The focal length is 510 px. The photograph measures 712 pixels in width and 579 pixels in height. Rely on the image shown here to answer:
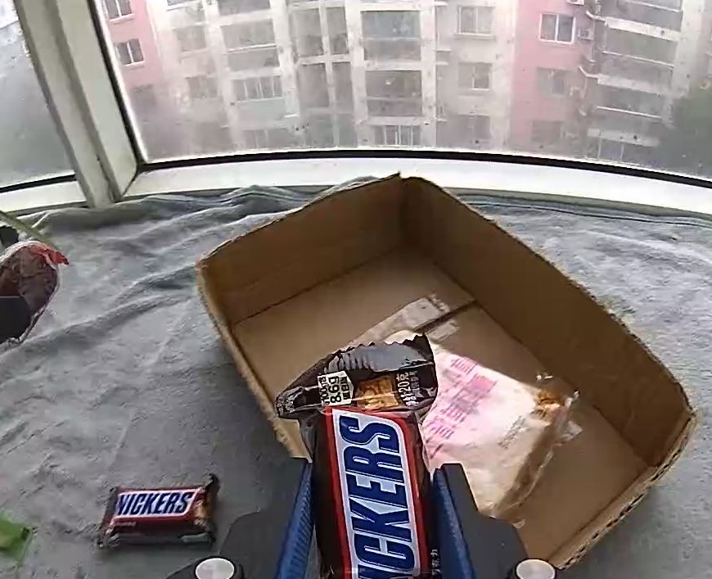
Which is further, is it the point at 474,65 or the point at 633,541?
the point at 474,65

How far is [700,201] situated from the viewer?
1.298 feet

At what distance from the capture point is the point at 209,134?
0.472m

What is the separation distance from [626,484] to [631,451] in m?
0.020

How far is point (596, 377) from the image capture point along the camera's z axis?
0.842 feet

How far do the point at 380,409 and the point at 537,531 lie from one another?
160mm

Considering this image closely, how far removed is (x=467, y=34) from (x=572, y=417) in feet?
1.005

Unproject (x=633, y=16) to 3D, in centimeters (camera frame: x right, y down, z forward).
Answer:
(22.3, -23.3, 32.7)

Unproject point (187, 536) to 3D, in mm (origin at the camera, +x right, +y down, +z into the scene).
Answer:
(-88, 123, 225)

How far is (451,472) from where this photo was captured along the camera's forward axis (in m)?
0.102

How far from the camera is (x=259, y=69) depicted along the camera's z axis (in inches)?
16.58

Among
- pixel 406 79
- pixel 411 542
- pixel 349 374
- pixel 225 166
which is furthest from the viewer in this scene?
pixel 225 166

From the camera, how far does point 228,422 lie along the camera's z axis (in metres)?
0.287

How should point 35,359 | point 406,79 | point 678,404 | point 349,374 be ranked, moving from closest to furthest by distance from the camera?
point 349,374 < point 678,404 < point 35,359 < point 406,79

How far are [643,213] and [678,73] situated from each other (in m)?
0.136

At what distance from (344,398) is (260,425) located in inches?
7.23

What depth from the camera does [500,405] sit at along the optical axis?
0.228 m

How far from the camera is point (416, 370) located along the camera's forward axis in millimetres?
121

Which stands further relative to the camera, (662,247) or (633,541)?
(662,247)

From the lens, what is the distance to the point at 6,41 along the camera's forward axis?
1.305 ft

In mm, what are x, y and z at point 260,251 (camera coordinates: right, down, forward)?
(-62, -26, 325)

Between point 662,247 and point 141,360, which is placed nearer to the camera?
point 141,360

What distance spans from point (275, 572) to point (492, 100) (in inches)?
16.51
